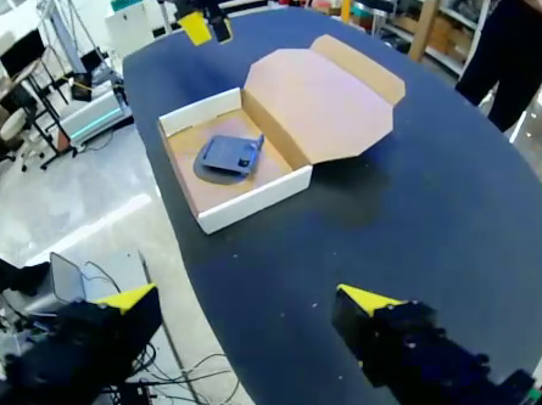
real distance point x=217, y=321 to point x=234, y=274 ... 5.7 centimetres
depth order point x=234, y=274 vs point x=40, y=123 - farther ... Point x=40, y=123
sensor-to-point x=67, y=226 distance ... 115.8 centimetres
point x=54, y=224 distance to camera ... 116.7 centimetres
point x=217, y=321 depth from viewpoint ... 24.6 centimetres
